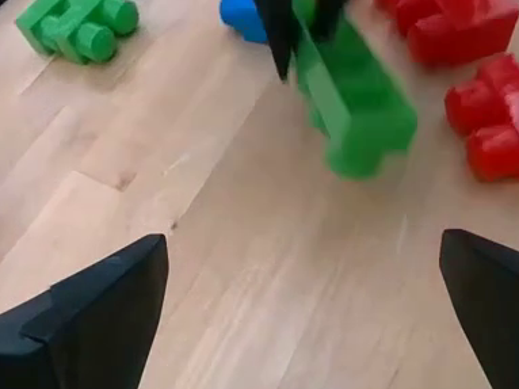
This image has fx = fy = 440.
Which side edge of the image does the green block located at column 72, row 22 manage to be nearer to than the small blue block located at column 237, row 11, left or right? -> Left
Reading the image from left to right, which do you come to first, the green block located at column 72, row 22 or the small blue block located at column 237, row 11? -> The green block
